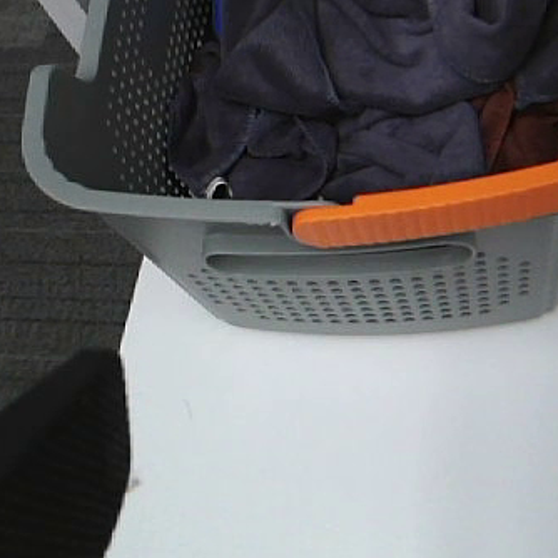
1. Distance from the end of the fingers to the dark charcoal-grey towel at <366, 44>, please. A rough figure will do. Spell it out.
sixteen inches
